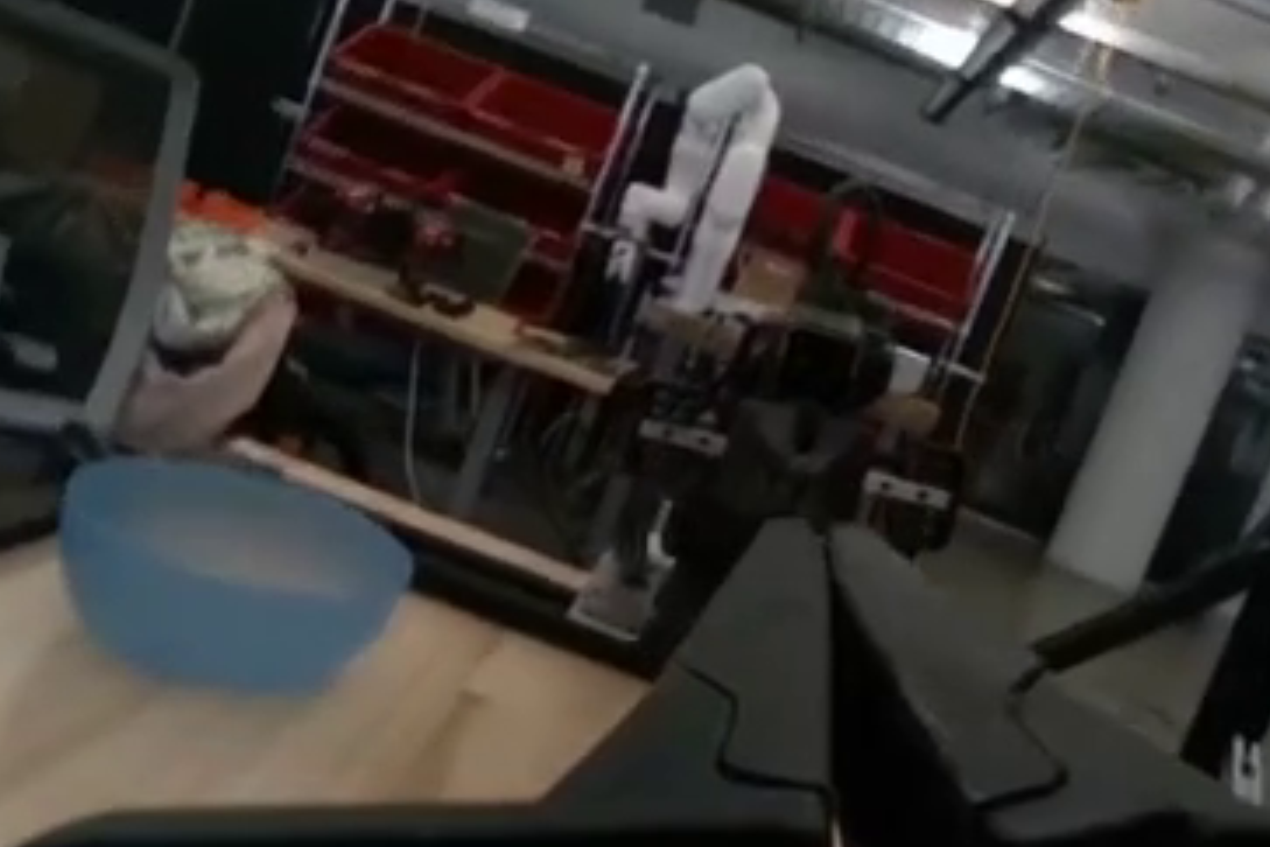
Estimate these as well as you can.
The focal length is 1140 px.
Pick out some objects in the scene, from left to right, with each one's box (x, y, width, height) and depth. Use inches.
blue bowl: [59, 458, 354, 235]; 20.5 in
wooden workbench: [262, 224, 357, 172]; 112.1 in
red storage bin: [294, 108, 133, 88]; 143.4 in
red storage bin: [332, 24, 168, 95]; 145.1 in
red storage bin: [469, 74, 147, 104]; 146.6 in
cardboard box: [868, 392, 73, 49]; 25.7 in

